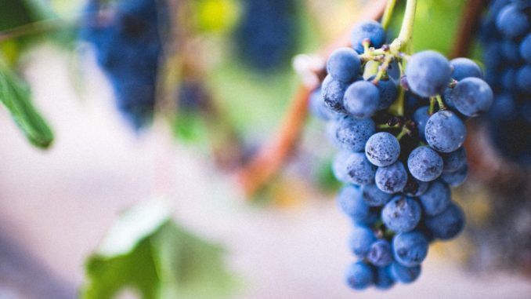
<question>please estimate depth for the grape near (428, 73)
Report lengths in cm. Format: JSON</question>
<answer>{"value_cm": 17.9}</answer>
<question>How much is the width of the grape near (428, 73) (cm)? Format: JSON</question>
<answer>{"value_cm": 1.5}</answer>
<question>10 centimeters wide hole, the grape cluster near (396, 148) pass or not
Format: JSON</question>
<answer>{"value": true}</answer>
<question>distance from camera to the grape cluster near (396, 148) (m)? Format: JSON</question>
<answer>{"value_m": 0.202}</answer>
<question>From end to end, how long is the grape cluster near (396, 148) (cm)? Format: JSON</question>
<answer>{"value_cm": 9.7}</answer>
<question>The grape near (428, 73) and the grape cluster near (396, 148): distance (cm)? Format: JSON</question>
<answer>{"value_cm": 3.4}</answer>
